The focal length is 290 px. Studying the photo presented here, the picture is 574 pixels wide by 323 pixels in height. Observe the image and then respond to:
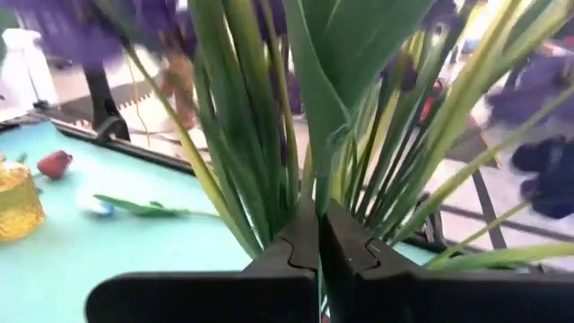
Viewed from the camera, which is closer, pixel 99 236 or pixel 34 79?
pixel 99 236

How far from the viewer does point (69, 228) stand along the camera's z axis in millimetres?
384

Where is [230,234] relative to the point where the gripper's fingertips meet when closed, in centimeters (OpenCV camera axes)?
(-9.3, 7.9, 28.5)

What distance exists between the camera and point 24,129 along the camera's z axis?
0.56 meters

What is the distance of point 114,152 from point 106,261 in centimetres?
26.7

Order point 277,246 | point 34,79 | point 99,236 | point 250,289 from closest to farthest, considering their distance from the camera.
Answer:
point 250,289 < point 277,246 < point 99,236 < point 34,79

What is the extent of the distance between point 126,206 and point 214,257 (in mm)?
155

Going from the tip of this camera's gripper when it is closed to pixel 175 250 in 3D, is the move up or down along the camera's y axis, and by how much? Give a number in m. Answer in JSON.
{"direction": "down", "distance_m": 0.092}

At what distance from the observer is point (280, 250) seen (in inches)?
2.63

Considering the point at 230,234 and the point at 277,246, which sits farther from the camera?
the point at 230,234

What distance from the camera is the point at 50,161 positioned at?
0.45m

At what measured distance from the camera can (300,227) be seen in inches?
3.12

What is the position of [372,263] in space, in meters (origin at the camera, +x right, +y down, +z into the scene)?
(0.017, 0.021, 0.062)

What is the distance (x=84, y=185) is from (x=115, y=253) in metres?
0.17

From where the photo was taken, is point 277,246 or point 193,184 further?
point 193,184

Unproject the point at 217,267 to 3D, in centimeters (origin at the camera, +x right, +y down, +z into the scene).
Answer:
(-8.8, 12.6, 34.8)

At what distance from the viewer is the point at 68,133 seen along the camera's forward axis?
0.57 meters

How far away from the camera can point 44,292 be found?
30.7 cm

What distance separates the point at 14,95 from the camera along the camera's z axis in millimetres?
2543

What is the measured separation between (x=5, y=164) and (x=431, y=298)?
47.6 centimetres

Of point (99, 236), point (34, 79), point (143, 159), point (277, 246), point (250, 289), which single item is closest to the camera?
point (250, 289)

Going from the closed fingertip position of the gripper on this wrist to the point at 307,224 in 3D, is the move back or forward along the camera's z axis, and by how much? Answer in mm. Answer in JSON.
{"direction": "back", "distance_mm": 28}

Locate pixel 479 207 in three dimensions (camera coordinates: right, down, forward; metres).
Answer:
(1.194, 0.283, 1.830)

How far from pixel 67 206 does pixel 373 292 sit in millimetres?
500

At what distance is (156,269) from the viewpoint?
0.34 meters

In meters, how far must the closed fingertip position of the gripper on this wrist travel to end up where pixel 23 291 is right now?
0.37

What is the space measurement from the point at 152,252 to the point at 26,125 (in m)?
0.45
